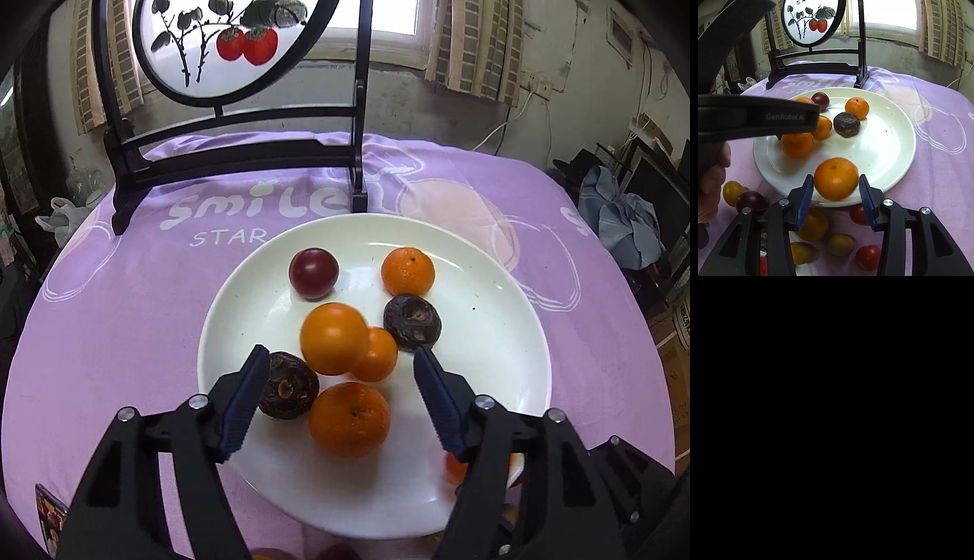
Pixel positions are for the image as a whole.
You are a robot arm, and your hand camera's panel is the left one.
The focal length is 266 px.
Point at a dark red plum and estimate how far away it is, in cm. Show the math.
Location: (314, 272)
Opposite edges: (301, 297), (323, 249)
Span in the image = sqrt((323 - 301)**2 + (297 - 249)**2) = 53 px
Real span ~ 4.0 cm
Depth = focal length * real span / span in the image = 266 * 4.0 / 53 = 20.1 cm
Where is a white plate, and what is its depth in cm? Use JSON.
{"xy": [496, 358], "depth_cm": 18.4}
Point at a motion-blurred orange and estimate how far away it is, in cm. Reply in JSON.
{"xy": [334, 338], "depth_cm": 12.8}
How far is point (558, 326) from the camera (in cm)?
20.3
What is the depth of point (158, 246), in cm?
25.0
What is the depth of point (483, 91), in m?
0.560
